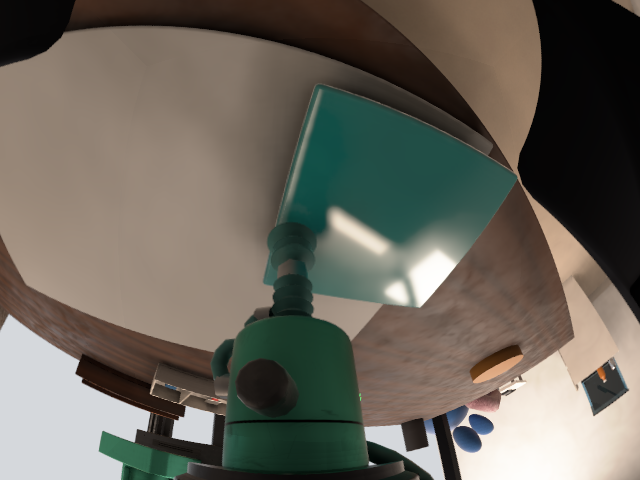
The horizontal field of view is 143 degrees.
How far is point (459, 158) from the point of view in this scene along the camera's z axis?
97 mm

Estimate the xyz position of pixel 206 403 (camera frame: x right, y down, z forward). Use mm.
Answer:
(-221, 318, 395)

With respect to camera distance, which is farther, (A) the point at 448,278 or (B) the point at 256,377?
(A) the point at 448,278

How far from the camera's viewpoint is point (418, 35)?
2.078ft

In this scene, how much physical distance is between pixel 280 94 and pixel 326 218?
6.0 cm

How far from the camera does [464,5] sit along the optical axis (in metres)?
0.534

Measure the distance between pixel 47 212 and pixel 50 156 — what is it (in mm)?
56

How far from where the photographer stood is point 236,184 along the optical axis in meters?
0.127

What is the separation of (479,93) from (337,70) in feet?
3.396

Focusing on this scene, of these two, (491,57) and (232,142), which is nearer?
(232,142)

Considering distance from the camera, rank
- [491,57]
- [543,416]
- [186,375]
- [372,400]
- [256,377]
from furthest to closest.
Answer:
[543,416], [491,57], [372,400], [186,375], [256,377]

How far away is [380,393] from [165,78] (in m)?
0.535

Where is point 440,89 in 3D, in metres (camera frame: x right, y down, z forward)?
(0.065, -0.081, 0.111)

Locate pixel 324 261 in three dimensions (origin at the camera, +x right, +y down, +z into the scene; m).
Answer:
(0.002, 0.011, 0.134)

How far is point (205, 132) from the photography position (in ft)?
0.353

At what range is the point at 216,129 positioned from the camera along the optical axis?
0.107 metres

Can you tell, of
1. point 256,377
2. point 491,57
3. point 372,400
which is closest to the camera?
point 256,377

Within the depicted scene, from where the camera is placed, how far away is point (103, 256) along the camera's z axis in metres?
0.151

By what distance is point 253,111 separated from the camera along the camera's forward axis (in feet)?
0.341

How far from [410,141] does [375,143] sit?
0.015 metres

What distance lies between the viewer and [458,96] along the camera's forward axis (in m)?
0.113

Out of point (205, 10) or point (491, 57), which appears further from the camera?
point (491, 57)

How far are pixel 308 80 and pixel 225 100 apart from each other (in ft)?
0.126
